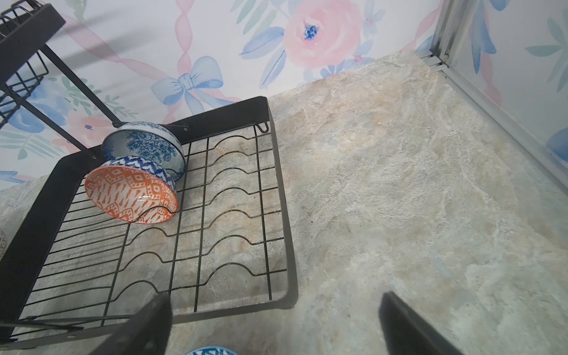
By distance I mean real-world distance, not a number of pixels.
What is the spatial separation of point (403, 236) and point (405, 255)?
0.021 meters

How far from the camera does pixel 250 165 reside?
1.246 ft

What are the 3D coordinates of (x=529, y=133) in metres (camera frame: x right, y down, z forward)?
(0.370, -0.062, 0.350)

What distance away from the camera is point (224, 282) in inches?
11.11

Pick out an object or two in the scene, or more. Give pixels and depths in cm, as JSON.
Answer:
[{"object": "blue-and-white bowl", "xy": [145, 146], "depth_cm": 37.6}]

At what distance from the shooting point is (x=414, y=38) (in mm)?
449

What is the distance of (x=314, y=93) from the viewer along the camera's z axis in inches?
17.42

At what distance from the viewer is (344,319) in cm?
23.7

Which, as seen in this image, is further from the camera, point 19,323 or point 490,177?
point 490,177

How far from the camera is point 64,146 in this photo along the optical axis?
0.479 meters

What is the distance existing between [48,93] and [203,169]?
1.057ft

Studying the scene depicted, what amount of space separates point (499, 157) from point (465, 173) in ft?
0.160

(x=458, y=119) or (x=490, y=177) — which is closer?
(x=490, y=177)

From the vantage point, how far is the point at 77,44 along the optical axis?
0.351 m

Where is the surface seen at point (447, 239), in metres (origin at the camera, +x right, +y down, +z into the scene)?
(0.186, 0.067, 0.258)

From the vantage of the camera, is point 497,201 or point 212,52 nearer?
point 497,201

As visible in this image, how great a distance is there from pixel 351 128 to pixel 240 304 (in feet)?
0.975

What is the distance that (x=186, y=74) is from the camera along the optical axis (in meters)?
0.420
